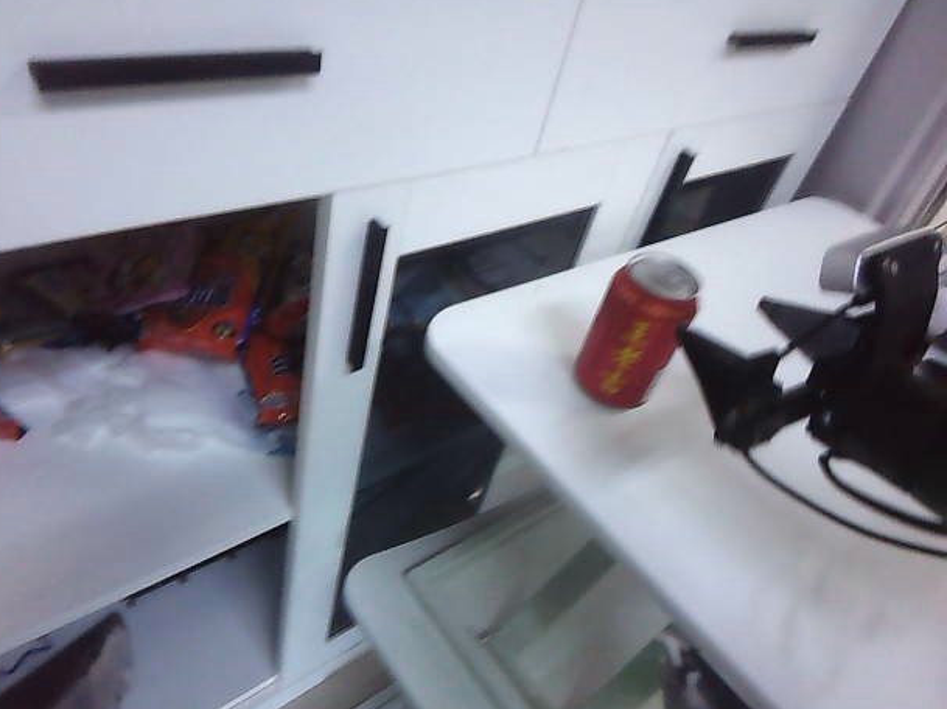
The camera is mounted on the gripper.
In the end effector's frame, what displacement reaches the horizontal black bar handle at (56, 75), in centimeters? Return JSON. Use signs: + is right and down and forward. Answer: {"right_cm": -18.2, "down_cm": -3.8, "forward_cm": 28.7}
How far ahead of your fingertips is the can, counting only the way the gripper faces, in centimeters? Return JSON. Answer: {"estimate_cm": 38.3}
Is the can rightward of where the gripper currently is? Return JSON. Answer: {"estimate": true}
